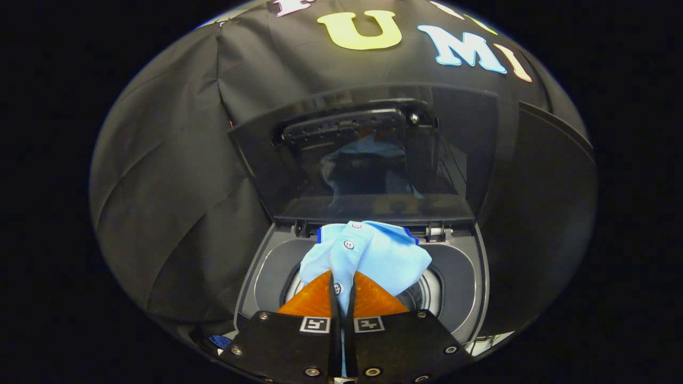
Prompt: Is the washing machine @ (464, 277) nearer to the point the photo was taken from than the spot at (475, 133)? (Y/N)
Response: N

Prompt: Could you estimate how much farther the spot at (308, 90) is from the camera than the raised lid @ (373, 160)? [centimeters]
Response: 30.0 cm

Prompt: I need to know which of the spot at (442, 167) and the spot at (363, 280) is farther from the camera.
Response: the spot at (442, 167)

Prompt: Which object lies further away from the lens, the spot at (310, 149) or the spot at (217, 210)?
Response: the spot at (217, 210)

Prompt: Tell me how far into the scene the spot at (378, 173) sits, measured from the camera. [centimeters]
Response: 23.9 cm

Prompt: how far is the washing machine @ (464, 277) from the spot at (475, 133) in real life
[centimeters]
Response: 24.4 cm

